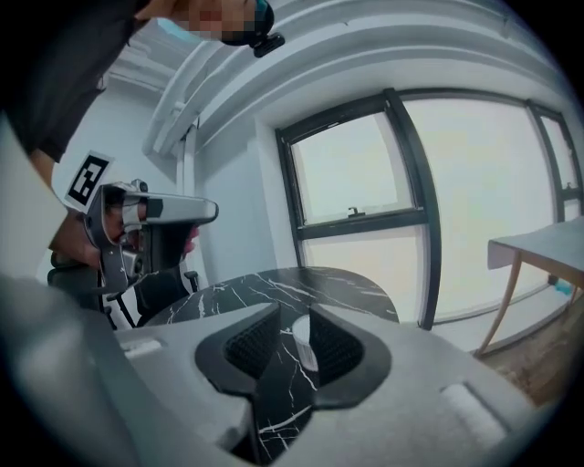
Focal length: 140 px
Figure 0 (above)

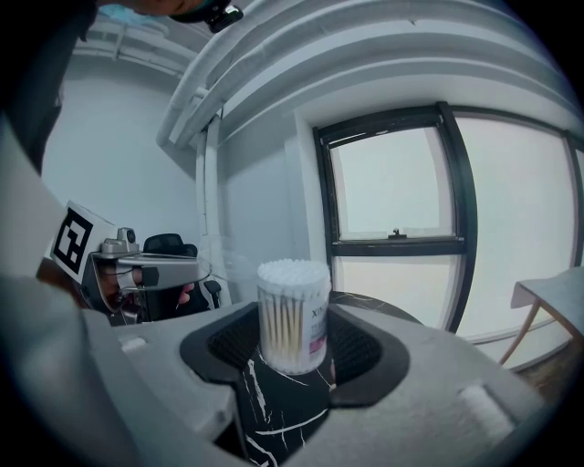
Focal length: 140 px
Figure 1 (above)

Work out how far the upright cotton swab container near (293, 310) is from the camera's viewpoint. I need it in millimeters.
roughly 82 millimetres
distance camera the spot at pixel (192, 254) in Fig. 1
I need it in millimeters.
roughly 1013 millimetres
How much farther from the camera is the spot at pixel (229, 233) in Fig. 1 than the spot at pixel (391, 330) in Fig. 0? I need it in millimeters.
1050 millimetres
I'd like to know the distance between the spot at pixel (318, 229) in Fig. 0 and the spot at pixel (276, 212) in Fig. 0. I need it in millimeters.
roughly 334 millimetres
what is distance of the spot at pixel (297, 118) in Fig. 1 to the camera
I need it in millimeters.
roughly 694 millimetres
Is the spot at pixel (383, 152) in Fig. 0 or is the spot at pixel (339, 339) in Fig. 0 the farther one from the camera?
the spot at pixel (383, 152) in Fig. 0
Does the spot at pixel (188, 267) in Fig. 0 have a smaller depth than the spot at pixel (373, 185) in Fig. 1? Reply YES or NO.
NO
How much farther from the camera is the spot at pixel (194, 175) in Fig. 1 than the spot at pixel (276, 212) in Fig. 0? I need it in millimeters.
241 millimetres
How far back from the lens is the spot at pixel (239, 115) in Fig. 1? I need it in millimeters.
roughly 870 millimetres
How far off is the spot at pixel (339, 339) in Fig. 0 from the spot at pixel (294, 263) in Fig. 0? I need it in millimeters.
roughly 950 millimetres
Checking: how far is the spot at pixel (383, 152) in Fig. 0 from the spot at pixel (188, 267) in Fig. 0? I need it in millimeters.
roughly 1744 millimetres
